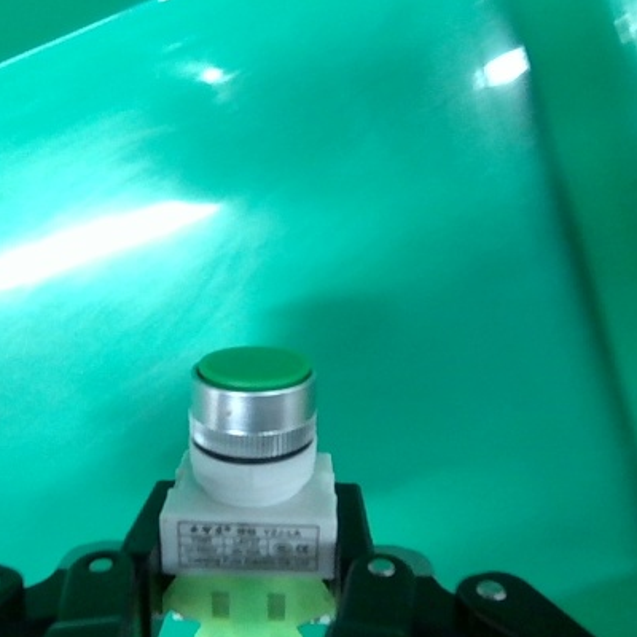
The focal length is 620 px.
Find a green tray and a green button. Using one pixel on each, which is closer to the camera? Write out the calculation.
Green tray: at (93, 152), depth ≈ 17.0 cm
Green button: at (252, 370), depth ≈ 13.3 cm
Compare the depths: 13.3 < 17.0
Answer: green button
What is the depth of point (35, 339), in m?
0.180
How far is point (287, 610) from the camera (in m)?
0.131
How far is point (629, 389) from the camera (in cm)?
18.1
